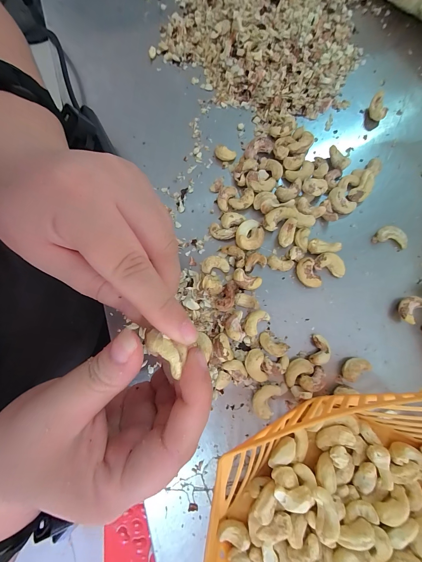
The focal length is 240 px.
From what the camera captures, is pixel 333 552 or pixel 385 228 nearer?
pixel 333 552

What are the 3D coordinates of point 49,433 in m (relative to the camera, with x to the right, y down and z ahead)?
(-0.066, 0.062, 0.099)

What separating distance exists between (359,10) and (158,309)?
15.36 inches

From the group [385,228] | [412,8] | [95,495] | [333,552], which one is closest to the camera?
[95,495]

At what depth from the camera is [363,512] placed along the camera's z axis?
169 millimetres

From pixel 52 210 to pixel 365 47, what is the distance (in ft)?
1.155

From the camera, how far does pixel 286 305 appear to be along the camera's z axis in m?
0.215

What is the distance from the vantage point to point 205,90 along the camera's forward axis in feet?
0.827

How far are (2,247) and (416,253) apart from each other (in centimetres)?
38.0

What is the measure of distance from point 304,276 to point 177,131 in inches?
7.44

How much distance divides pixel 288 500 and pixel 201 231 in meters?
0.214

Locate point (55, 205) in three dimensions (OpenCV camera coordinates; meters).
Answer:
(-0.059, -0.029, 0.093)

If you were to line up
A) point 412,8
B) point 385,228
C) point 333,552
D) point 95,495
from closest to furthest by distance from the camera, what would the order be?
1. point 95,495
2. point 333,552
3. point 385,228
4. point 412,8

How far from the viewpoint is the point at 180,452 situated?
95mm

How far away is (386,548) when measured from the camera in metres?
0.162

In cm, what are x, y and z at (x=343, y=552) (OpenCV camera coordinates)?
(8.9, 18.3, 16.4)

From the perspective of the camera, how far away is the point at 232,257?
21.9 cm

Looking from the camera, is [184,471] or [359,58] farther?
[359,58]

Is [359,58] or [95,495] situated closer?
[95,495]

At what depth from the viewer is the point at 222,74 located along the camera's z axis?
0.806ft

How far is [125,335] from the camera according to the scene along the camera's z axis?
9.6 cm

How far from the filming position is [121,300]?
0.369 ft

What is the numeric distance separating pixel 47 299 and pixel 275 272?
225mm
